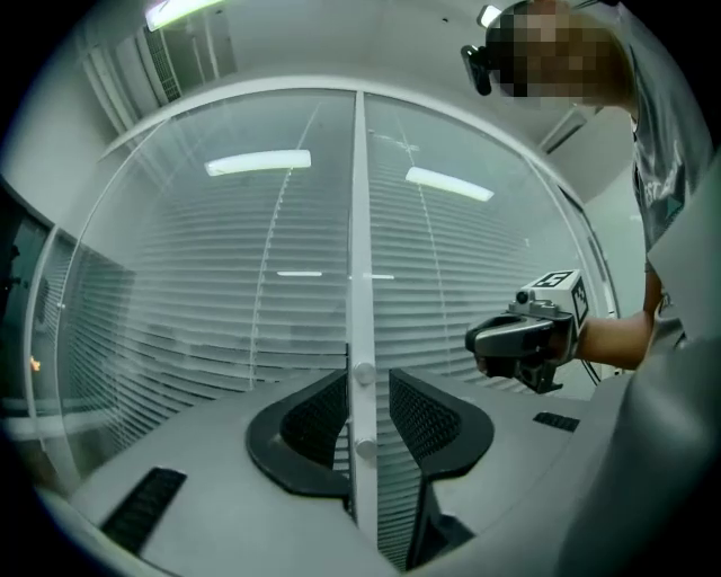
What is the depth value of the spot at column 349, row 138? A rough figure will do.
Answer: 42 centimeters
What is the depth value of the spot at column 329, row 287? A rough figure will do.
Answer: 27 centimeters
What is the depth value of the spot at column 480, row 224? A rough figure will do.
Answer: 42 centimeters
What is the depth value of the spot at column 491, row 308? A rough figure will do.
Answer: 34 centimeters
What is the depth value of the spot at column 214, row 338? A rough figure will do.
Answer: 22 centimeters
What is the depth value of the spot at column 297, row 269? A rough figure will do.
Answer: 28 centimeters
